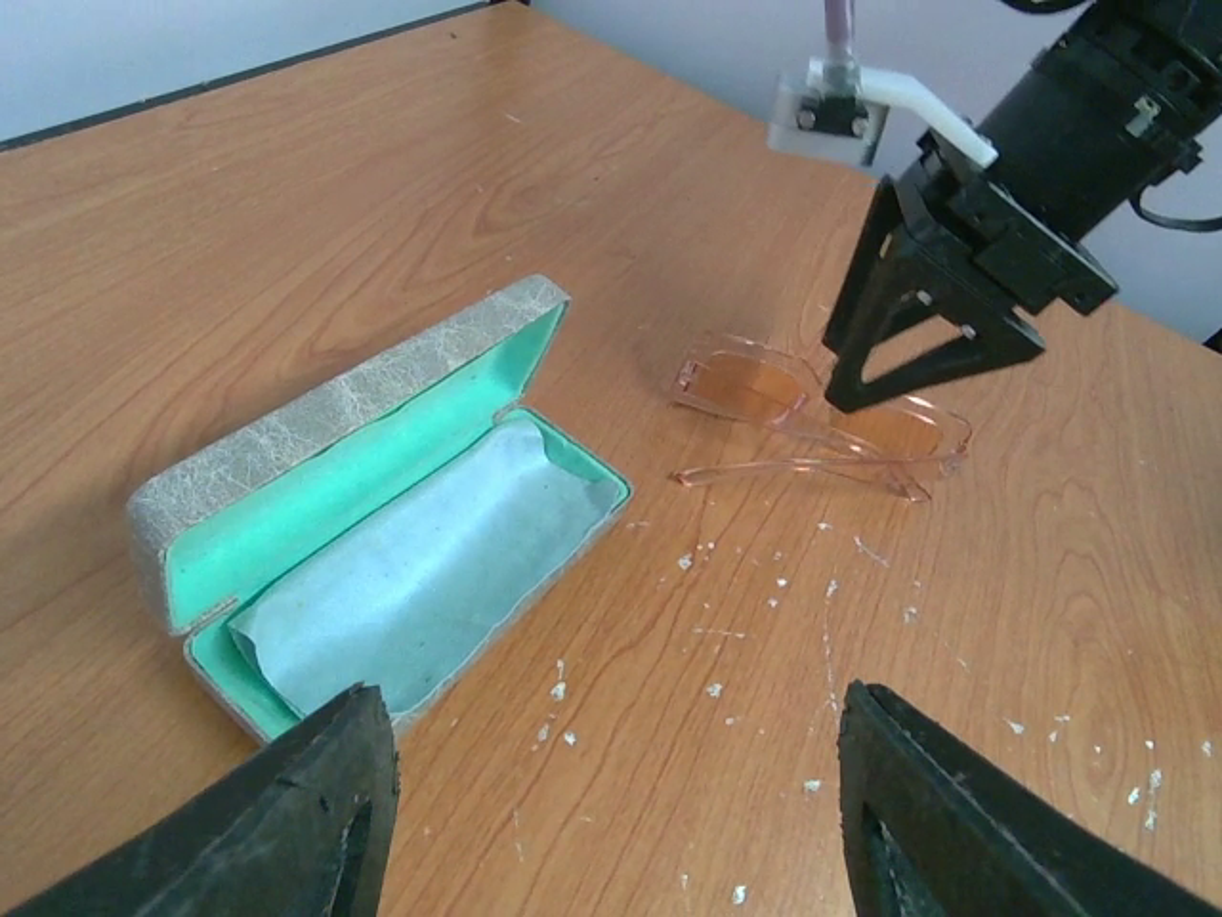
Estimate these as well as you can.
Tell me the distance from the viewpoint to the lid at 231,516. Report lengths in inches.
Looking through the camera, the lid at 231,516 is about 7.6 inches away.
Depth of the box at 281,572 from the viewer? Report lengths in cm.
In this image, the depth of the box at 281,572 is roughly 23.9 centimetres.
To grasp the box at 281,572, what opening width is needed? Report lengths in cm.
The width of the box at 281,572 is 9.6 centimetres.
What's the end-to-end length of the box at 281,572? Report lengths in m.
Taking its longest dimension, the box at 281,572 measures about 0.160 metres.
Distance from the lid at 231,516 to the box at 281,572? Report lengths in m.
A string stretched from the box at 281,572 to the lid at 231,516 would measure 0.052 metres.
